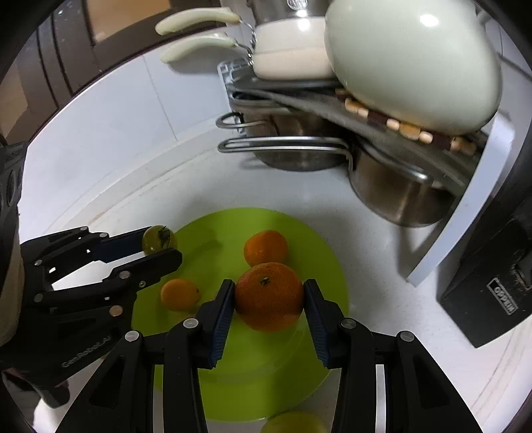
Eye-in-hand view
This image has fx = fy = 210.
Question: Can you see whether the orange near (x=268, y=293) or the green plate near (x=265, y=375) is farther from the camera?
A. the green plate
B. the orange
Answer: A

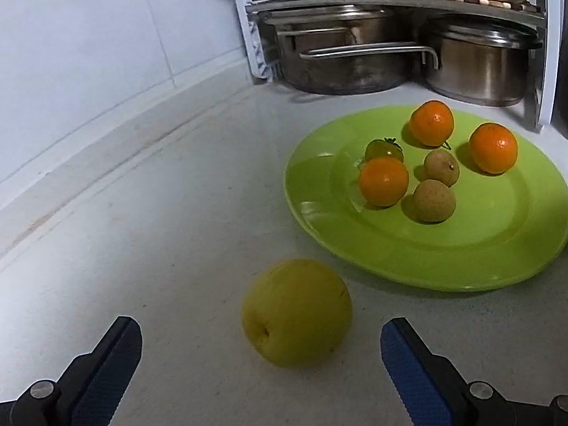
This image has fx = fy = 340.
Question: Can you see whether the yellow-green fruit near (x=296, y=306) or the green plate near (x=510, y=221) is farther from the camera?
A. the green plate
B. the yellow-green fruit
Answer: A

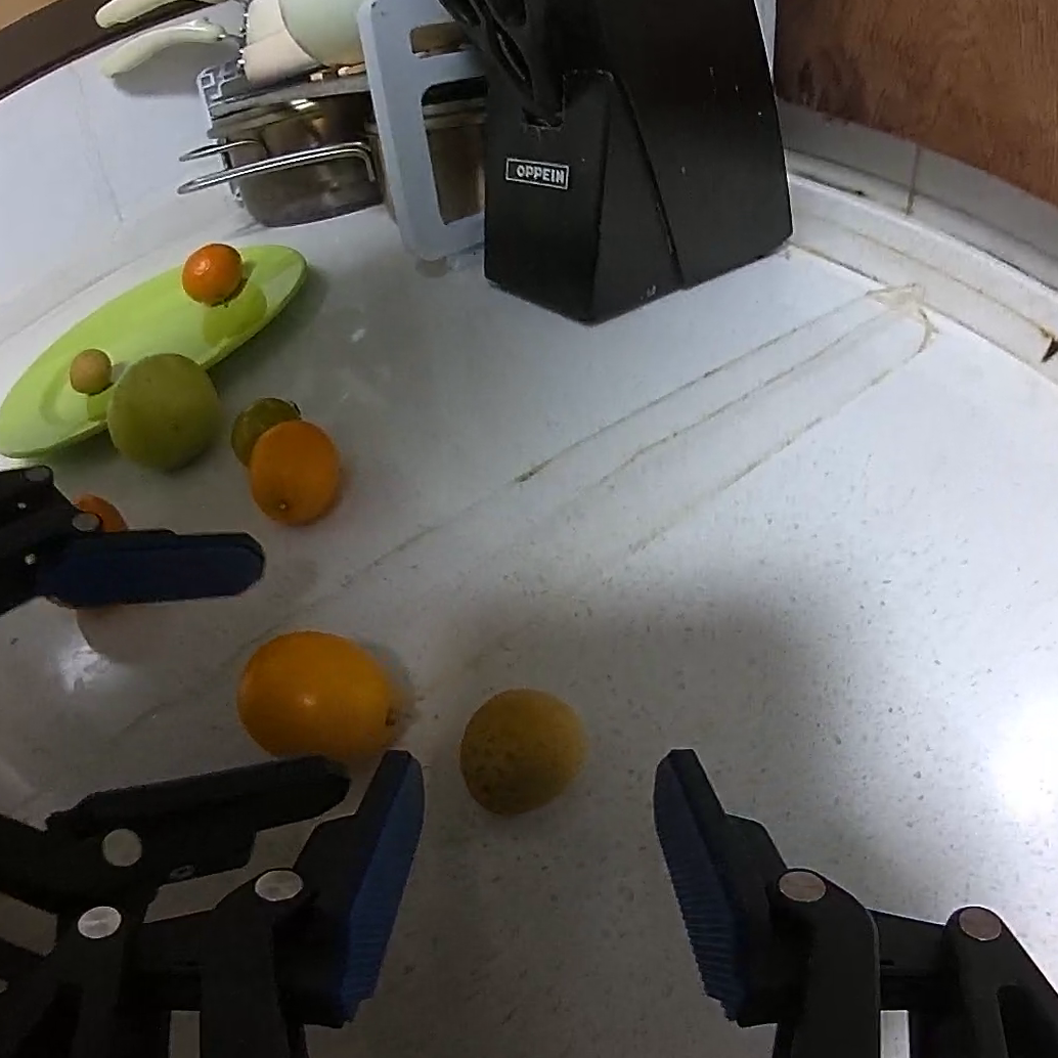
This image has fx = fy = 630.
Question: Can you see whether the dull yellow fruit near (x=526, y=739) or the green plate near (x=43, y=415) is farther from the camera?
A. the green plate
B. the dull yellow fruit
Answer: A

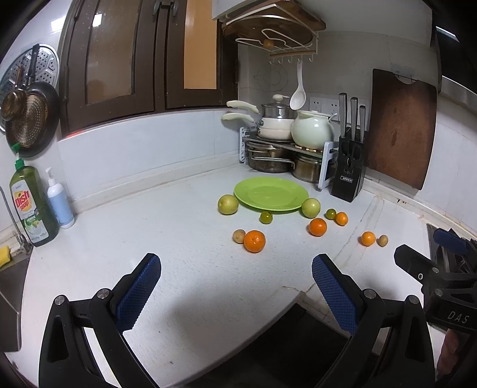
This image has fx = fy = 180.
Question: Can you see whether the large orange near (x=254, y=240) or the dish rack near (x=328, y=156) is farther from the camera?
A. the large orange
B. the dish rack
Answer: B

